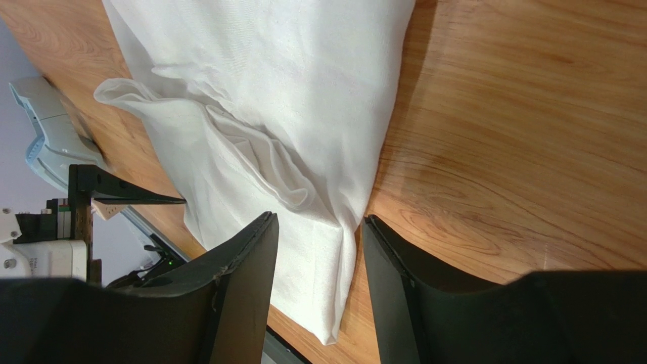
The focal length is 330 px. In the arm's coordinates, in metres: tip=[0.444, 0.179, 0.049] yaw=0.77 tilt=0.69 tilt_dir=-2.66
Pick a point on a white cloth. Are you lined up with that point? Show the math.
White cloth: at (259, 95)
Where the gripper would land if it went straight down: (351, 187)
Error right in the image ≈ -0.059 m
Error up in the image ≈ 0.034 m
Image right, in the arm's axes = (cos(yaw), sin(yaw)) = (cos(0.77), sin(0.77)) = (0.718, 0.696)
Image up, in the arm's axes = (-sin(yaw), cos(yaw)) = (-0.696, 0.718)
Move = error right · image right + error up · image up = -0.059 · (0.718, 0.696) + 0.034 · (-0.696, 0.718) = (-0.066, -0.017) m
New position = tip + move = (0.444, 0.179) + (-0.066, -0.017) = (0.378, 0.162) m
Length of the move = √((-0.066)² + (-0.017)²) = 0.068 m
Lined up (within 0.02 m)? 0.068 ≥ 0.02, so no
